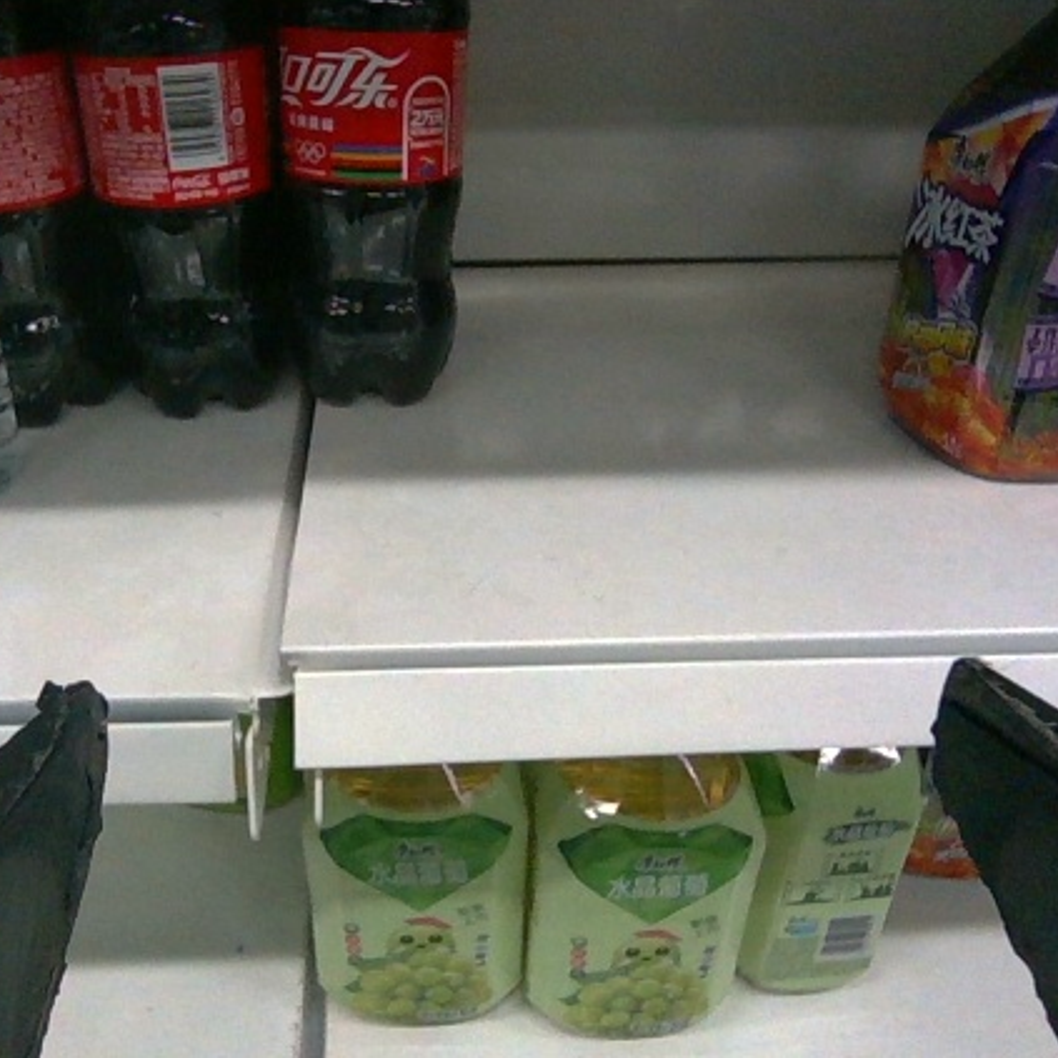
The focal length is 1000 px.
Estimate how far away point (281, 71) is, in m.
0.407
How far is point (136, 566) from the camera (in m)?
0.366
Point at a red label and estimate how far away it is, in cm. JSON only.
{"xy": [371, 101], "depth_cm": 39.0}
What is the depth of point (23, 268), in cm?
42.5
